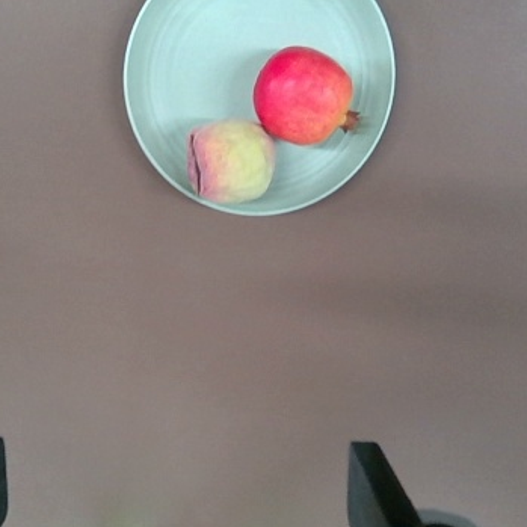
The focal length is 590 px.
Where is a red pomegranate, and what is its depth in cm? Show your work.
Location: (302, 88)
Opposite edges: (254, 104), (352, 85)
Apparent size = √((352 - 254)² + (104 - 85)²) = 100 px
Real size ≈ 7.6 cm
Depth = focal length · real size / apparent size = 590 · 7.6 / 100 = 44.8 cm
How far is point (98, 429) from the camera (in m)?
0.637
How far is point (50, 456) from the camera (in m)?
0.650
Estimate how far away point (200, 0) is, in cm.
48.8
